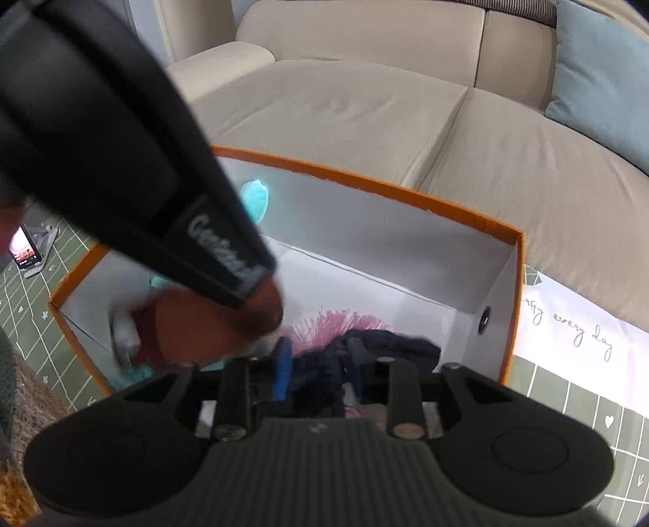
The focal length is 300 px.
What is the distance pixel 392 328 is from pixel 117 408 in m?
0.228

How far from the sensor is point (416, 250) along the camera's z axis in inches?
9.03

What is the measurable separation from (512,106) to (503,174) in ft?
1.108

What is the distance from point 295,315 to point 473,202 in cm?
27.2

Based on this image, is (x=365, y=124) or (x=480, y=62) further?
(x=480, y=62)

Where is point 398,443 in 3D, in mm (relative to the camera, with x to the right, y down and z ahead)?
(17, 36, 56)

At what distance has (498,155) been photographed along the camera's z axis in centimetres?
39.9

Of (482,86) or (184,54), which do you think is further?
(184,54)

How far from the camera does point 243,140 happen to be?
49.1cm

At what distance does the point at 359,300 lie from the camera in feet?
0.908

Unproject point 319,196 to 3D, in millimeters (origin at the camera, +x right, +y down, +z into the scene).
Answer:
(-1, -62, 240)

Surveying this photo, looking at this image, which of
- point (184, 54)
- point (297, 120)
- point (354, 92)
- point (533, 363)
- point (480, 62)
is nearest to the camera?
point (533, 363)

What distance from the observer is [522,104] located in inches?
23.28

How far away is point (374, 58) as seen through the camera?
0.763 m

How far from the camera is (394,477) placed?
0.152 ft

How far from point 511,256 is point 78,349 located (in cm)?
29.3

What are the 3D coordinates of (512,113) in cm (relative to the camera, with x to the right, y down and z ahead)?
(41.7, -34.9, 49.5)

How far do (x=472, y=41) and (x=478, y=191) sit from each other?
629mm

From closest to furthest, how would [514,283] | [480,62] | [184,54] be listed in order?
[514,283]
[480,62]
[184,54]

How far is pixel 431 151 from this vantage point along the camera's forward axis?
0.437 meters

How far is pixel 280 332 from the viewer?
264 millimetres

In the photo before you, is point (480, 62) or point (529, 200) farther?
point (480, 62)

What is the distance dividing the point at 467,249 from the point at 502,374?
10.5 centimetres
